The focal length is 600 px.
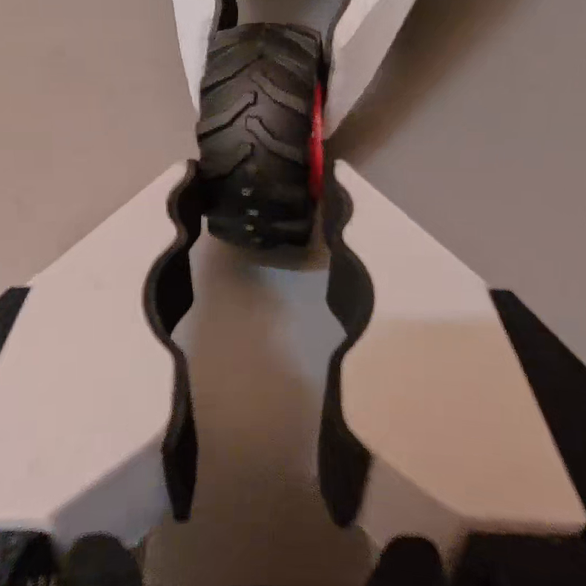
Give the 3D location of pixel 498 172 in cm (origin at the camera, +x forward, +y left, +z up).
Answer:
(18.7, -6.3, 3.9)

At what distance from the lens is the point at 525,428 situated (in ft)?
0.25

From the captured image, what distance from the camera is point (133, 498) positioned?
0.07m

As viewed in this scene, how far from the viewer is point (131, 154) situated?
0.577 ft

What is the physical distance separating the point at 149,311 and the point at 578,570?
62 mm

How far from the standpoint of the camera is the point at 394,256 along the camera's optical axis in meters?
0.10

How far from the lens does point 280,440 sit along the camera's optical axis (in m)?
0.16

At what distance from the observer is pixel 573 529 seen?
6.8cm

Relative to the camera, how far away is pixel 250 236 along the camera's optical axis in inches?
5.44

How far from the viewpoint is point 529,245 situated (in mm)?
181

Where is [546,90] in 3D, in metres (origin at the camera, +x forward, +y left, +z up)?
(0.196, -0.082, 0.068)

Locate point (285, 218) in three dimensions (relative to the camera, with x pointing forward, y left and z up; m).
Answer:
(0.134, 0.002, 0.018)

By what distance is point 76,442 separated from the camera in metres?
0.07
